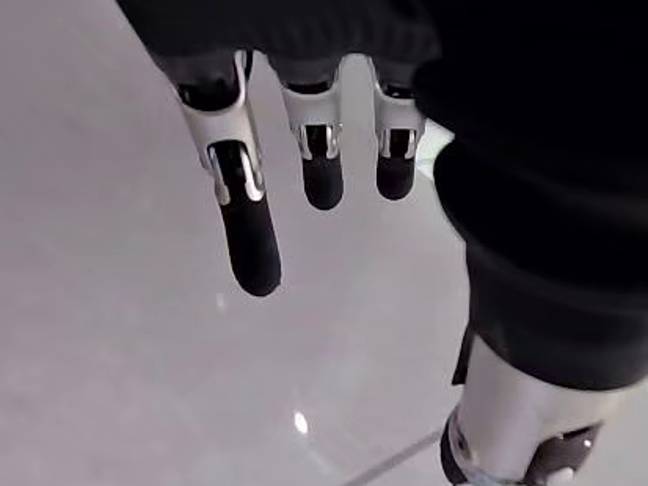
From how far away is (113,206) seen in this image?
88.2 cm

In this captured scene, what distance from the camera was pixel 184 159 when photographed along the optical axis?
35.64 inches

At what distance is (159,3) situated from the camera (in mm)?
73

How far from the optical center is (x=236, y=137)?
0.462ft

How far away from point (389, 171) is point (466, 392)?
10.0cm

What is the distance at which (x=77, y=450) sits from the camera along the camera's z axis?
2.126 feet

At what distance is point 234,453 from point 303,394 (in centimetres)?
15.0

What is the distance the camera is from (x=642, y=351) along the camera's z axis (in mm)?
68

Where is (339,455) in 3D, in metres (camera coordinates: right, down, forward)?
(0.026, 0.333, 0.731)

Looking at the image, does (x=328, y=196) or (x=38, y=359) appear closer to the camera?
(x=328, y=196)

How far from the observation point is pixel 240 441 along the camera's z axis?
710 mm

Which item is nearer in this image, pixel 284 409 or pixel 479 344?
pixel 479 344

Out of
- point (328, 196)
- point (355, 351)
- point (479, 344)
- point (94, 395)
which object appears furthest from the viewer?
point (355, 351)

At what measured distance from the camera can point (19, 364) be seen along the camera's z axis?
28.25 inches

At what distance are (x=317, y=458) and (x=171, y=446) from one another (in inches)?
8.27

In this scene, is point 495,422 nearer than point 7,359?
Yes

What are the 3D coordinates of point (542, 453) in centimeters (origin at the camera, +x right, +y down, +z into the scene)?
(6.1, 5.9, 12.5)

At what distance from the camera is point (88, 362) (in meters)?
0.75

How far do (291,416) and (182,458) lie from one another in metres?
0.17

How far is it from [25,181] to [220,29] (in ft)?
2.85

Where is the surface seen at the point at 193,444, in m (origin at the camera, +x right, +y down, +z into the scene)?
(-0.182, 0.287, 0.689)

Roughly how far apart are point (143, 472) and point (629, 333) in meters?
0.71

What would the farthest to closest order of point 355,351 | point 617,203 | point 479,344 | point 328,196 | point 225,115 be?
point 355,351 → point 328,196 → point 225,115 → point 479,344 → point 617,203
